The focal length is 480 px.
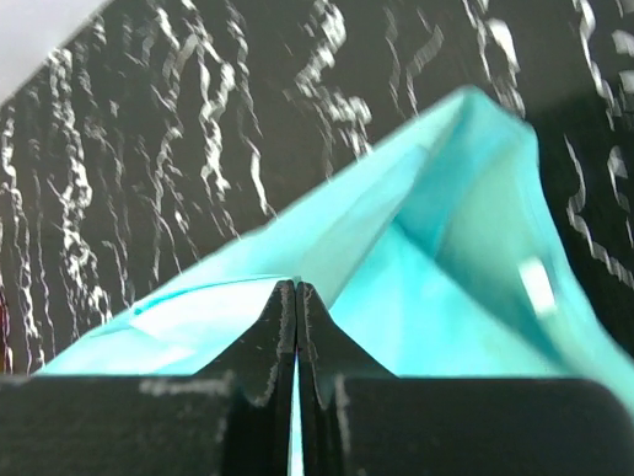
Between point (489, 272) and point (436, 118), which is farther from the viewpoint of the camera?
point (436, 118)

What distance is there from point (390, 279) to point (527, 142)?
0.113m

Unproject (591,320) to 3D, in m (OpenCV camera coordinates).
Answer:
(0.138, 0.041, 0.245)

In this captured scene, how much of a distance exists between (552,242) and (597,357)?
6.1 centimetres

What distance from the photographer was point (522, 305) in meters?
0.261

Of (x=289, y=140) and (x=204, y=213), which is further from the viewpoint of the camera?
(x=204, y=213)

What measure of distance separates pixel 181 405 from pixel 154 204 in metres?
0.440

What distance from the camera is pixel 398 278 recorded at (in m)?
0.301

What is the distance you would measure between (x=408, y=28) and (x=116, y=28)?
346 millimetres

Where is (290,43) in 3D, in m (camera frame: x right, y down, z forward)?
(-0.021, -0.155, 0.380)

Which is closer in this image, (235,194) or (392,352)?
(392,352)

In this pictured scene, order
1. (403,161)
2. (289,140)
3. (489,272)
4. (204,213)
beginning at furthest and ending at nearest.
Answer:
1. (204,213)
2. (289,140)
3. (403,161)
4. (489,272)

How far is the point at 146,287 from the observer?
440mm

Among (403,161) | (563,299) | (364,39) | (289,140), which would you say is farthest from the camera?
(289,140)

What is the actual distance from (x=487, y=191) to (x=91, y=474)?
282 millimetres

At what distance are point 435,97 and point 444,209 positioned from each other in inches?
2.97

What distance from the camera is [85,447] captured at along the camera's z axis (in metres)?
0.031

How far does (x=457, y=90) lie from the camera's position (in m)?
0.305

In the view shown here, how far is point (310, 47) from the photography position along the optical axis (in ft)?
1.212

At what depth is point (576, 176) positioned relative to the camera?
0.265 metres

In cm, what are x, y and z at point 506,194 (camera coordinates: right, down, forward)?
(10.9, -2.5, 27.8)

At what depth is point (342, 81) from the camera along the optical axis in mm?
351

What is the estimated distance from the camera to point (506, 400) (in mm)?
34
